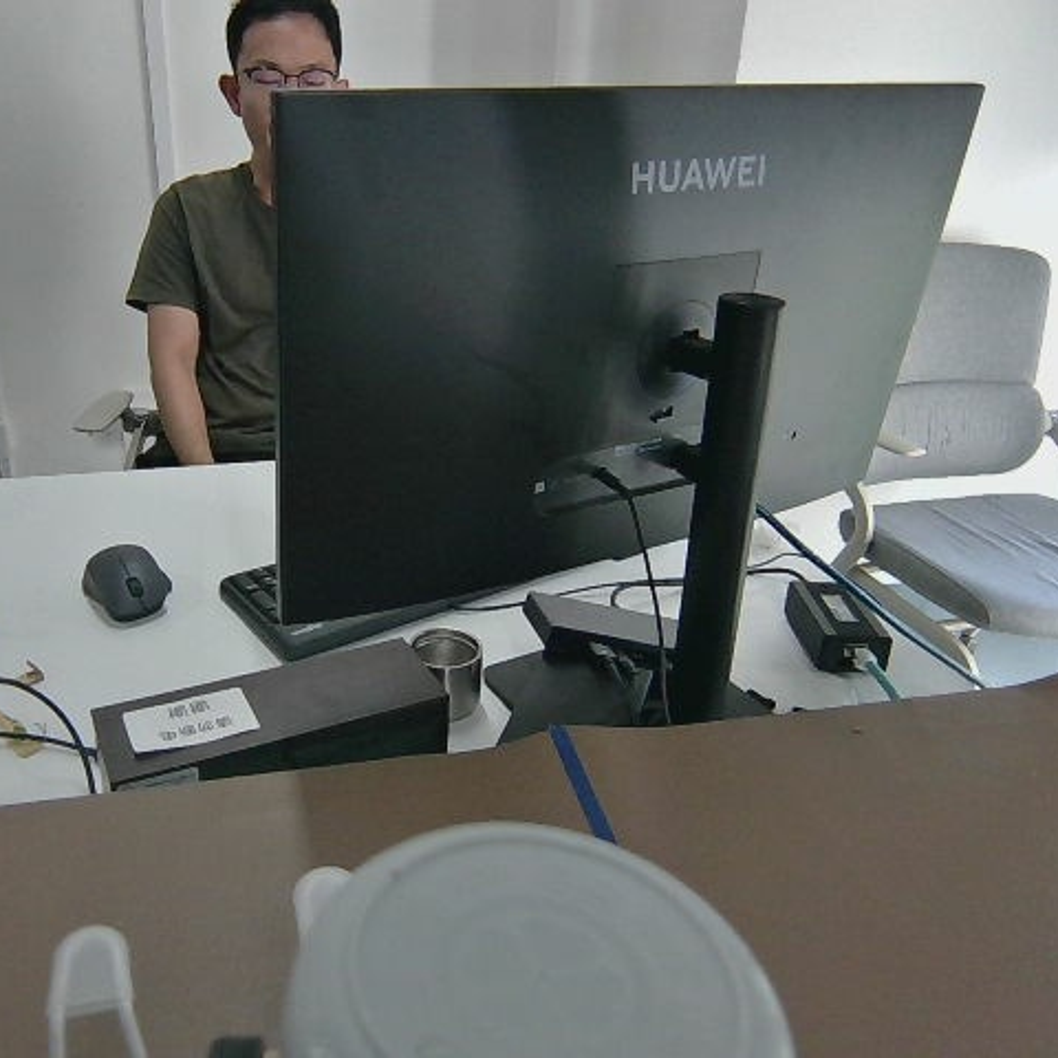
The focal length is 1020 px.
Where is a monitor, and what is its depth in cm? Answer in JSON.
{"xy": [501, 252], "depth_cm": 57.4}
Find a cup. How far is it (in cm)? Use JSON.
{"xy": [448, 651], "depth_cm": 79.0}
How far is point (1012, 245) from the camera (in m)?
1.83
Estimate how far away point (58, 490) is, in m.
1.14
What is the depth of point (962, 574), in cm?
162.1
